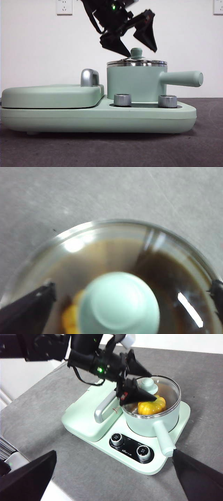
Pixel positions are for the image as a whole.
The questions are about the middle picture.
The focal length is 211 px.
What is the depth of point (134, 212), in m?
0.364
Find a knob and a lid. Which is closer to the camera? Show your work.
Knob: pixel (119, 311), depth ≈ 10.6 cm
Lid: pixel (167, 265), depth ≈ 16.4 cm
Compare the depths: 10.6 < 16.4
Closer: knob
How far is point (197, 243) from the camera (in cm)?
34.0
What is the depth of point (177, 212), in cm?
36.7
